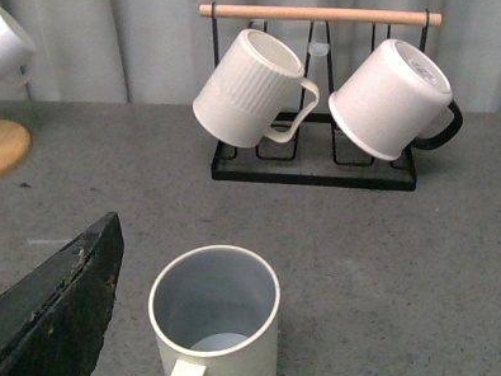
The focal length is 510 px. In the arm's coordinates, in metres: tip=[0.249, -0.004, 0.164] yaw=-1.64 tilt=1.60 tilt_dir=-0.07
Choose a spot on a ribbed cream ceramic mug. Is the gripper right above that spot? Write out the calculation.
Ribbed cream ceramic mug: at (214, 315)
Going straight down, the gripper lands: below the picture
Offset right in the picture ~ -0.054 m
Offset up in the picture ~ 0.186 m
Picture right, in the arm's axes = (cos(yaw), sin(yaw)) = (cos(-1.64), sin(-1.64)) = (-0.069, -0.998)
Picture up, in the arm's axes = (-sin(yaw), cos(yaw)) = (0.998, -0.069)
Move = offset right * picture right + offset up * picture up = -0.054 * (-0.069, -0.998) + 0.186 * (0.998, -0.069) = (0.189, 0.041) m
New position = tip + move = (0.249, -0.004) + (0.189, 0.041) = (0.438, 0.037) m
Length of the move = sqrt(0.189**2 + 0.041**2) = 0.193 m
Lined up (within 0.02 m)? 0.193 >= 0.02, so no
